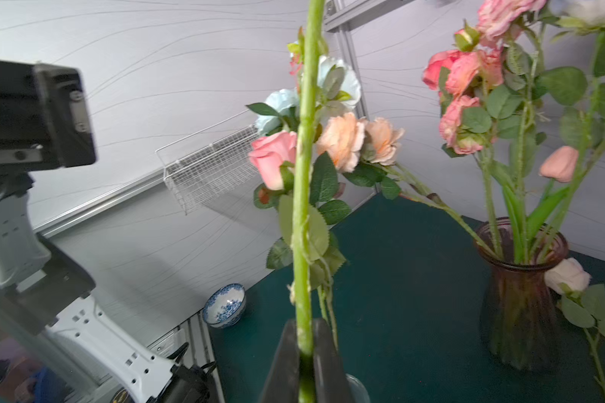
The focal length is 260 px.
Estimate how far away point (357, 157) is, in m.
0.296
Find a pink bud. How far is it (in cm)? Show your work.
Pixel: (558, 166)
Opposite edges: (554, 178), (565, 145)
Size in pixels = √((565 − 554)² + (178 − 145)²) = 35 px
Physical size ≈ 4.1 cm
Distance from the camera = focal length × physical size ÷ size in pixels = 260 × 4.1 ÷ 35 = 30.5 cm
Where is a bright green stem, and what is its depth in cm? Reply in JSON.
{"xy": [302, 180], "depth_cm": 7.5}
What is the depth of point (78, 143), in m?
0.179
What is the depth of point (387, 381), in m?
0.446
